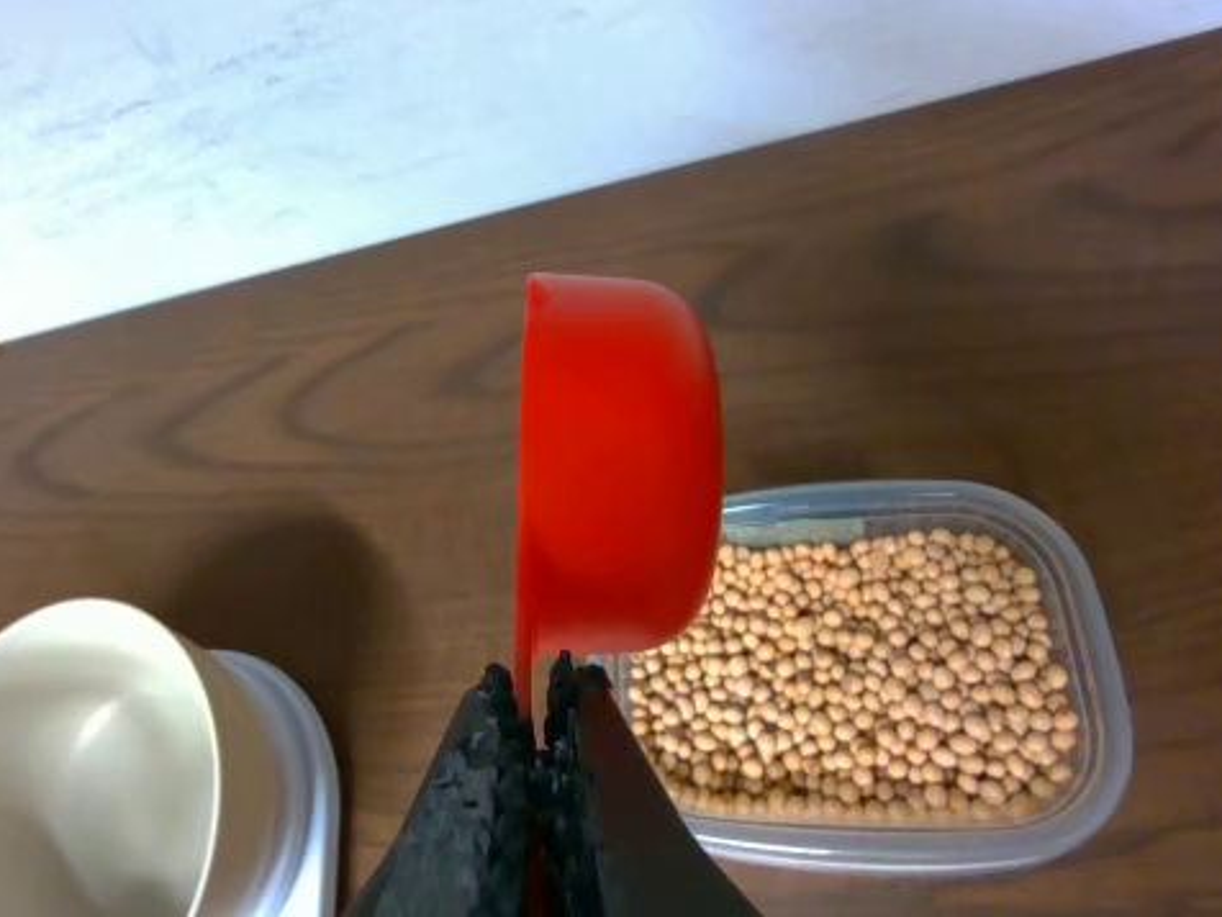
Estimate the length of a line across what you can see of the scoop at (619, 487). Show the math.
Physical span ≈ 4.8 cm
Edges: (617, 650), (623, 280)
Apparent span = √((623 - 617)² + (650 - 280)²) = 370 px
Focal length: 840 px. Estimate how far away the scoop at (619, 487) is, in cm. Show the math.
Depth = focal length × physical span / apparent span = 840 × 4.8 / 370 = 10.9 cm
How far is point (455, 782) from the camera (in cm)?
7.6
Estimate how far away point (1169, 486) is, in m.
0.315
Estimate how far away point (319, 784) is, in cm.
36.4
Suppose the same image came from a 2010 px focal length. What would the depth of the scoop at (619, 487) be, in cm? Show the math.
Depth = focal length × physical span / apparent span = 2010 × 4.8 / 370 = 26.1 cm
